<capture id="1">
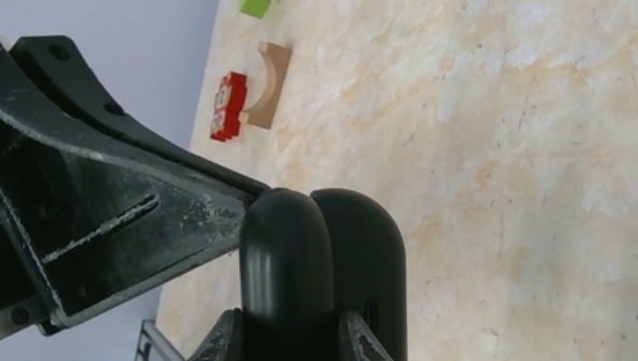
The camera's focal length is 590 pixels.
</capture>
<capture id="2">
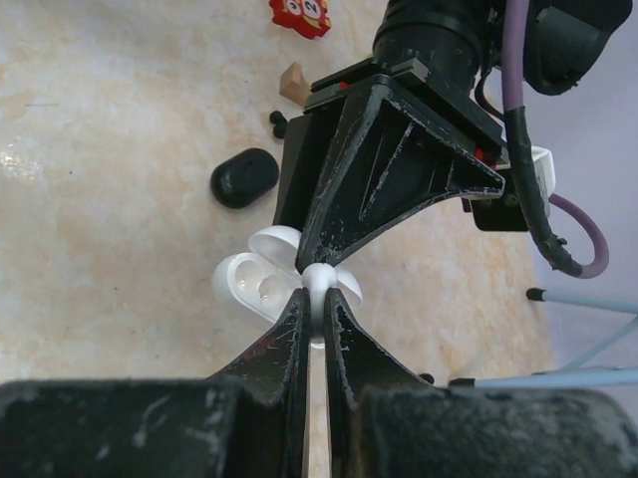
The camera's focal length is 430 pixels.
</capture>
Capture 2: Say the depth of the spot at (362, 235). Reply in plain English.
I'd estimate 19.3 cm.
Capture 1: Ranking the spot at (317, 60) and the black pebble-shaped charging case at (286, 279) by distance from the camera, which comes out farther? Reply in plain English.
Looks like the spot at (317, 60).
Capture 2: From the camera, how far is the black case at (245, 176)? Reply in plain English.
The camera is 34.6 cm from the black case at (245, 176).
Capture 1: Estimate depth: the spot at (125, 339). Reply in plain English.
It's roughly 83.5 cm from the lens.
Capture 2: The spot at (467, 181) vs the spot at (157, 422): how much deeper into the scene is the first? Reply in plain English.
About 18.6 cm.
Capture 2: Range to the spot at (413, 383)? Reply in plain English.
Around 7.5 cm.
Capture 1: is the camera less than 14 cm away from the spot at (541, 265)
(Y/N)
N
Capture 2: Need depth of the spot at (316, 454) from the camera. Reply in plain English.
That's 33.6 cm.
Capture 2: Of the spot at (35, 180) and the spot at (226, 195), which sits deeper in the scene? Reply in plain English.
Looks like the spot at (226, 195).
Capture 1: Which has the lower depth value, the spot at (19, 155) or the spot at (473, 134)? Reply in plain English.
The closer one is the spot at (19, 155).
